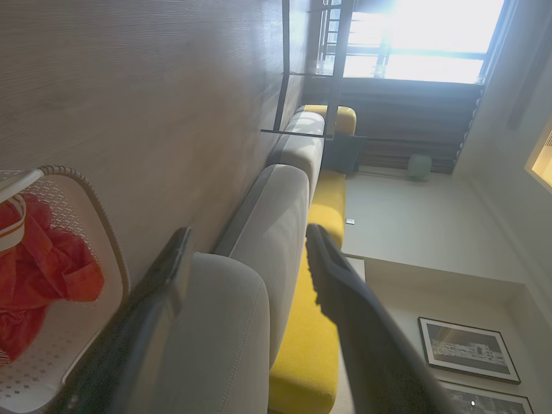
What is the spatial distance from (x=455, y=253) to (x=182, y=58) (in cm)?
319.5

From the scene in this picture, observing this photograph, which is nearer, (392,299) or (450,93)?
(392,299)

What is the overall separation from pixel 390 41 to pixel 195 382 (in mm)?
4091

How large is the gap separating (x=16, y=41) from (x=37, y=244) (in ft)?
0.989

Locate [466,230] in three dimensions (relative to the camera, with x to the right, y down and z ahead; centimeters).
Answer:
(219.5, 26.6, 337.5)

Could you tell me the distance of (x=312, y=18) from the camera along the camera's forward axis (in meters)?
2.994

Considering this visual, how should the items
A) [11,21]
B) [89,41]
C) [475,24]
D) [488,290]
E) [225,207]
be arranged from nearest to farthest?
[11,21], [89,41], [225,207], [488,290], [475,24]

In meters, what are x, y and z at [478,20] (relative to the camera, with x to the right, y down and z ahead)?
(2.386, -2.205, 3.297)

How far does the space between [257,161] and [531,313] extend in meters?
2.912

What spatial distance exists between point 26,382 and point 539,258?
13.468 feet

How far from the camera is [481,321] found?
2.778 m

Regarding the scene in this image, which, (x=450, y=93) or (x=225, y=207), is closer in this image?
(x=225, y=207)

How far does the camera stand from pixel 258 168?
184.7 centimetres

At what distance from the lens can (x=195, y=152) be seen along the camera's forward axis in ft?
3.213

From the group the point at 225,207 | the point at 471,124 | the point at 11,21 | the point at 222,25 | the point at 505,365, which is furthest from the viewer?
the point at 471,124

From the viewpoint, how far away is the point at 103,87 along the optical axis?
1.774 feet

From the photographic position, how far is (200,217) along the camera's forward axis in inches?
42.96

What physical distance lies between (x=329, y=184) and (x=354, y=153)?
53.9cm

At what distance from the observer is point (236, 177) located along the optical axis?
145.0 cm

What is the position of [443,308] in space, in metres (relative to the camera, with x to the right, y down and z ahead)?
(1.609, 0.981, 2.831)

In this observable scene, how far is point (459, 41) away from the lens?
3.437 meters

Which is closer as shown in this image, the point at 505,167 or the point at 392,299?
the point at 392,299

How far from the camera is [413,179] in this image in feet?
13.834
